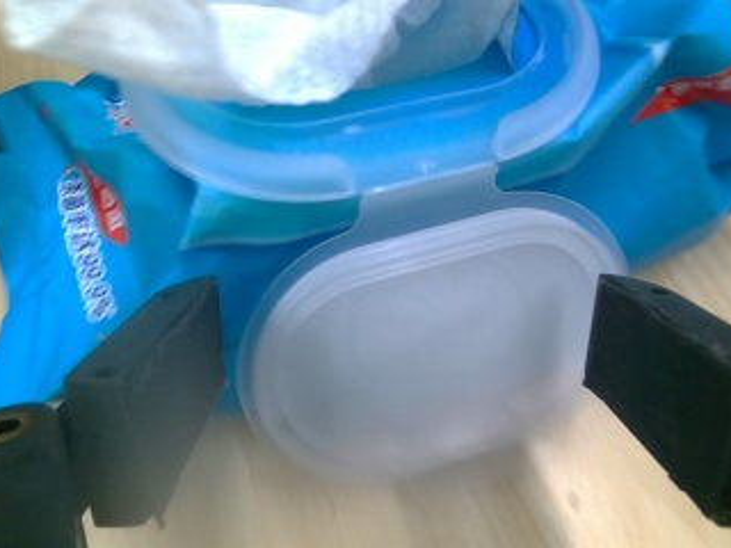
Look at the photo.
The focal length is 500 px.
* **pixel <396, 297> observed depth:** 4.4 inches
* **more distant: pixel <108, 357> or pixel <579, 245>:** Pixel <579, 245>
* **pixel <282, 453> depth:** 5.5 inches
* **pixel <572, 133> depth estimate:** 4.2 inches
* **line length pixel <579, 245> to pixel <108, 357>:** 3.6 inches
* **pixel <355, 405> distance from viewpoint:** 4.8 inches
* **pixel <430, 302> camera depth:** 4.5 inches
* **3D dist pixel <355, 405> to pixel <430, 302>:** 1.3 inches
